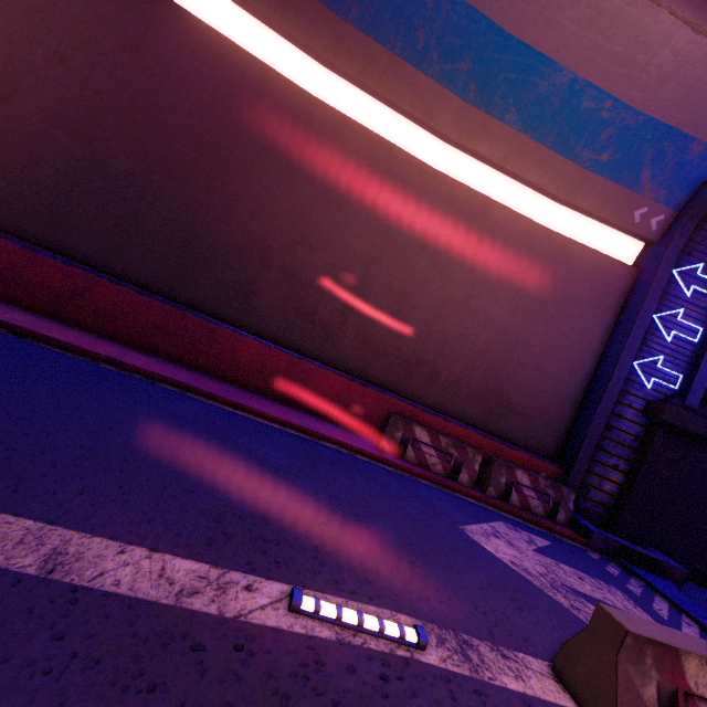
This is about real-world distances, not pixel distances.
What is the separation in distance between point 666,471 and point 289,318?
11064 millimetres

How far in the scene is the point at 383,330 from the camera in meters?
10.1

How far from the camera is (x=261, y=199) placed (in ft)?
29.9

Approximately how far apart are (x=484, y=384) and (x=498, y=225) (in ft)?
15.3

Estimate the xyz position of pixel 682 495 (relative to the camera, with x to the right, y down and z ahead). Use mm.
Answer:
(8956, 3868, 9633)

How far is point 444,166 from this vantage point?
34.0ft

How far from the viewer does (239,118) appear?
8.73 m

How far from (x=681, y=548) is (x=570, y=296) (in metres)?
7.47

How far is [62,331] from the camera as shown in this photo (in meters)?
6.93

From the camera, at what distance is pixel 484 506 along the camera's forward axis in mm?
8070

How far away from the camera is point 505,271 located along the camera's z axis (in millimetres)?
10430

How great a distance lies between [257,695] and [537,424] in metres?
10.5

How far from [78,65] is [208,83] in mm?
2601

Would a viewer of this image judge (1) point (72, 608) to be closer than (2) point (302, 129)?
Yes

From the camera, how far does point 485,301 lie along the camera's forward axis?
409 inches

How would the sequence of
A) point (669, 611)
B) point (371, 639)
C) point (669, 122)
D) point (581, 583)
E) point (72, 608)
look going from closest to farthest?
point (72, 608), point (371, 639), point (581, 583), point (669, 611), point (669, 122)

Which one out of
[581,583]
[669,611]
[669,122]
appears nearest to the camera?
[581,583]

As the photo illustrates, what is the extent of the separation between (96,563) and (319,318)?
7.73m

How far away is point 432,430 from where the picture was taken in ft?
29.6

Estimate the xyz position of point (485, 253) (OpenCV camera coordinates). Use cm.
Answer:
(386, -292, 1033)

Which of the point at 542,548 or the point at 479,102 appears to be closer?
the point at 542,548

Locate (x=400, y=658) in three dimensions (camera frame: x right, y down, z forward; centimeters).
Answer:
(36, 234, 271)

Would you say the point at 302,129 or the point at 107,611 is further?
the point at 302,129
